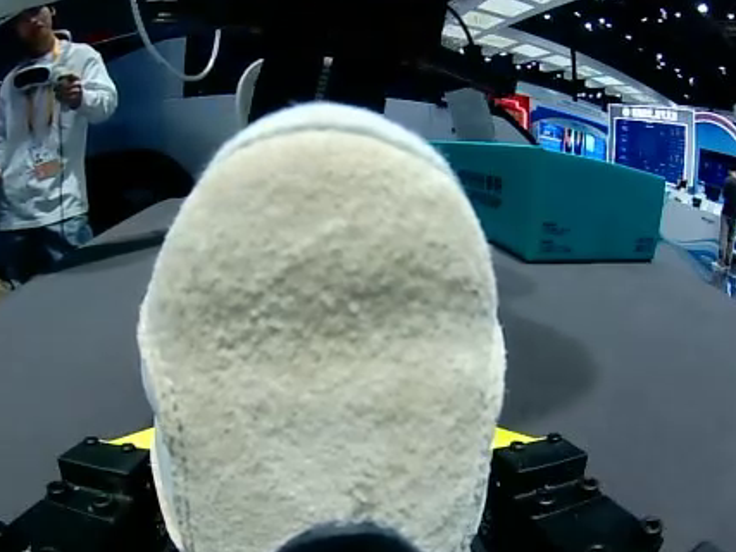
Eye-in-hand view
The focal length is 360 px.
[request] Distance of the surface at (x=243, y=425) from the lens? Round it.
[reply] 0.05 m
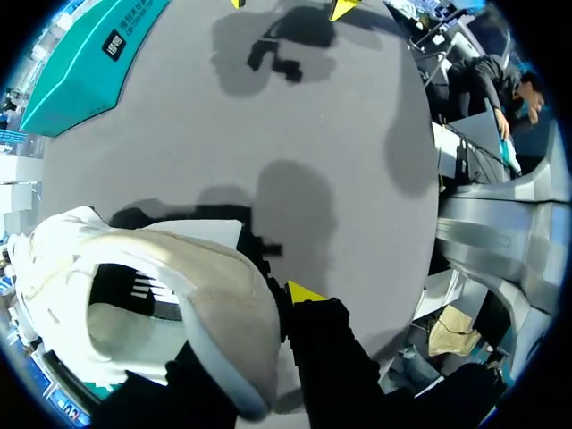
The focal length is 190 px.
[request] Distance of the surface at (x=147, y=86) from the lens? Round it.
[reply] 0.20 m
